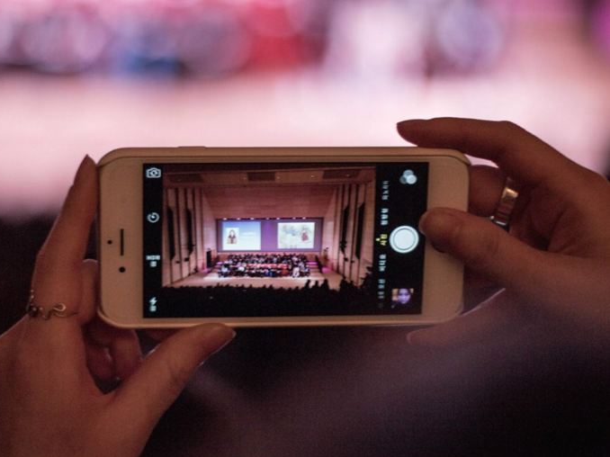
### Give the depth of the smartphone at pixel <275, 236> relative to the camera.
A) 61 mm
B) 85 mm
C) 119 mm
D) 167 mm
D)

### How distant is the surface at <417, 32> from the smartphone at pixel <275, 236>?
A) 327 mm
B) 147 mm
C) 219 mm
B)

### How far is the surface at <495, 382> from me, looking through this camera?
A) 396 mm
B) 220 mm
B)

